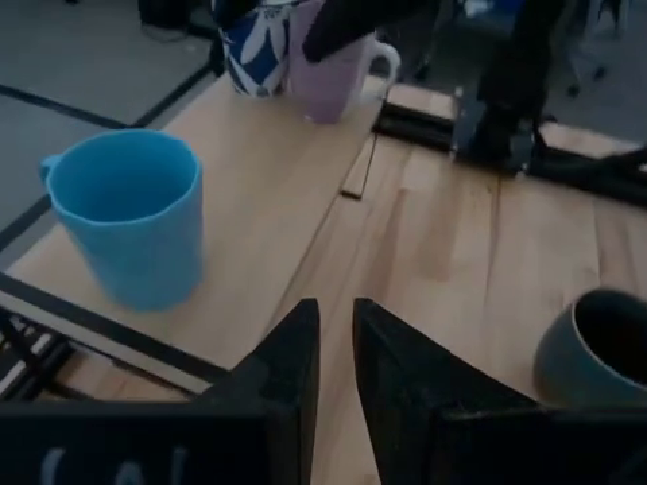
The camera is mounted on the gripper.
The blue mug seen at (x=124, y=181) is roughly 8 cm across.
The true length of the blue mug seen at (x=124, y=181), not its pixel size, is 12 cm.
